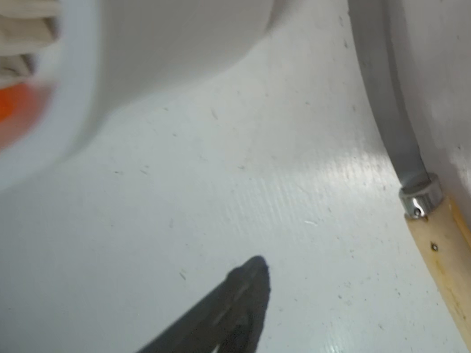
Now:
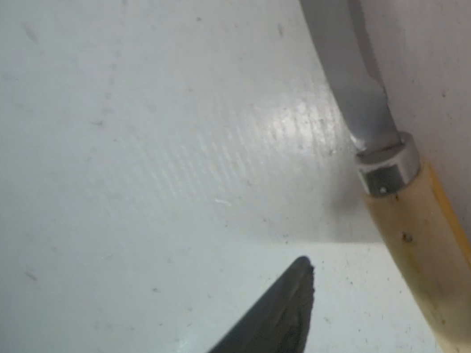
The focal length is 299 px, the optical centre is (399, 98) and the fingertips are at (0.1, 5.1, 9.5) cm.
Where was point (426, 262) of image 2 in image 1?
[449, 266]
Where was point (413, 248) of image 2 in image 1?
[439, 254]
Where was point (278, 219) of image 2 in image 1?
[347, 237]
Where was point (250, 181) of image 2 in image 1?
[330, 208]
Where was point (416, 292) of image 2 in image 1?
[442, 290]
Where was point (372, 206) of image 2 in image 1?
[410, 225]
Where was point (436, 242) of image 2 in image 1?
[456, 251]
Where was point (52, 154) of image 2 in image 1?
[212, 187]
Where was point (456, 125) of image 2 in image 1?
[469, 168]
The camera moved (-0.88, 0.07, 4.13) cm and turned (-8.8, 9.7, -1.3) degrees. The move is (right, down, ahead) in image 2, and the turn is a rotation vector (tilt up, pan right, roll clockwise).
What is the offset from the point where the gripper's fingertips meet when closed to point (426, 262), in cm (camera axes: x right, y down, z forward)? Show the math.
In image 1: (449, 266)
Lens distortion: small, but non-square pixels can throw off triangulation
Depth: about 7.8 cm
Right of the camera: about 0.7 cm
Down from the camera: about 4.0 cm
Offset = (right, down, depth) - fingertips = (0.7, 4.0, 7.8) - (0.1, 5.1, 9.5) = (0.6, -1.1, -1.7) cm
Between the fingers? maybe
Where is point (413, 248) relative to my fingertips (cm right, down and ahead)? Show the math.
In image 1: (439, 254)
Lens distortion: small
Without the rotation = (439, 254) rotated by (8.8, -9.7, 1.3) degrees = (384, 199)
Parallax in y = 199 - 248 = -49 px
Pixels from centre = 199 - 98 = 101 px
Depth = (focal length * move down - pixels from centre * move ahead) / parallax = (299 * 0.07 - 101 * 4.13) / (-49) = (20.93 - 417.13) / (-49) = -396.2 / (-49) = 8.1 cm
Right of the camera: about 0.4 cm
Down from the camera: about 3.8 cm
Offset = (right, down, depth) - fingertips = (0.4, 3.8, 8.1) - (0.1, 5.1, 9.5) = (0.3, -1.3, -1.4) cm
Between the fingers? maybe
